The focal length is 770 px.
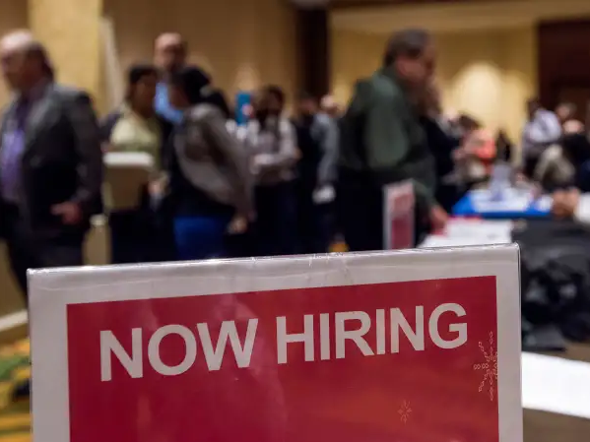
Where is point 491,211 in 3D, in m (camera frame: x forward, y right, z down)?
(3.39, 0.87, -0.04)

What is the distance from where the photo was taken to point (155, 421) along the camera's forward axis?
0.57m

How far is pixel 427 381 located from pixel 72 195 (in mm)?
2320

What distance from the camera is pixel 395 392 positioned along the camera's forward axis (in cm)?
61

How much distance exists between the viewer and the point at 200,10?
6.78m

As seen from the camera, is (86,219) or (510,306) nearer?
(510,306)

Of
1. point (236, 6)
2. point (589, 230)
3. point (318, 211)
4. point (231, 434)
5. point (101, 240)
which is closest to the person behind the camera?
point (231, 434)

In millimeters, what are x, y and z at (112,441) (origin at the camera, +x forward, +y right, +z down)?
(564, -134, 162)

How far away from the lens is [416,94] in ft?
8.91

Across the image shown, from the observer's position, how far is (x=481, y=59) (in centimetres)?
1155

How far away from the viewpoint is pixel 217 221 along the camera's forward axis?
116 inches

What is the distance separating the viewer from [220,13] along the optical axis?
283 inches

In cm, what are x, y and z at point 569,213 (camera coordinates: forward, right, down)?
(261, 94, -3)

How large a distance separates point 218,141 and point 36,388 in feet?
7.69

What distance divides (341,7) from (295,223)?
507 centimetres

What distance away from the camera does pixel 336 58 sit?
10.9 metres

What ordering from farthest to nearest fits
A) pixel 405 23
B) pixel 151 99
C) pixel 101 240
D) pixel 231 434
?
pixel 405 23
pixel 101 240
pixel 151 99
pixel 231 434

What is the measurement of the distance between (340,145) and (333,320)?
2.17 meters

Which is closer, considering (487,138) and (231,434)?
(231,434)

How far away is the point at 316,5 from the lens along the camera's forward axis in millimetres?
9732

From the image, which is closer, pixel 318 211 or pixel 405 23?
pixel 318 211

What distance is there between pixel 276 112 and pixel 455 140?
1.45 m

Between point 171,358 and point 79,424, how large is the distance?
0.26 ft
